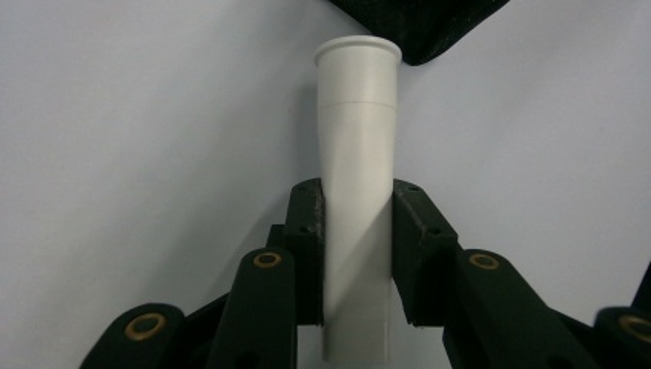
Q: For this image, determine the depth of the white tube. It may not be in the frame, in which case answer 'None'.
A: 8.7 cm.
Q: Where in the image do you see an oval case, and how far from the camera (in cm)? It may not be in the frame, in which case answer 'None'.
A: None
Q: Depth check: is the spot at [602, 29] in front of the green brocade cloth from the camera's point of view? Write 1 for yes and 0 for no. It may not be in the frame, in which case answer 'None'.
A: None
Q: dist the spot at [52, 292] to the spot at [452, 346]?
A: 13.0 cm.
